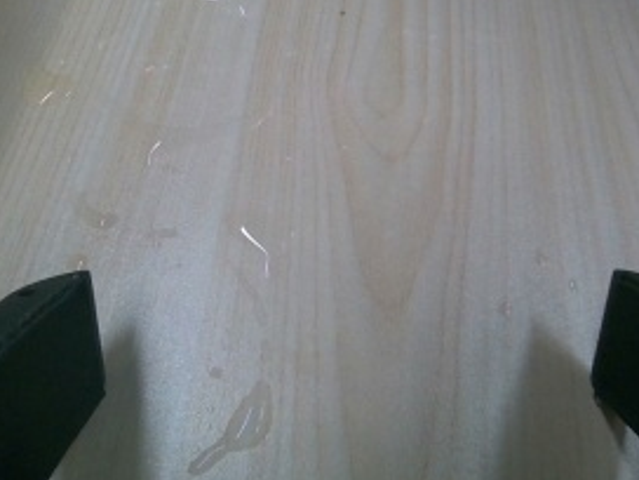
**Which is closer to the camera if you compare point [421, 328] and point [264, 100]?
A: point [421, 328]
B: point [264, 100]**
A

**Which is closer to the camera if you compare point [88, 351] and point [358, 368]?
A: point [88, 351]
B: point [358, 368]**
A

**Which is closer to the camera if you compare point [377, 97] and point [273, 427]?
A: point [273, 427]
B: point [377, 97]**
A

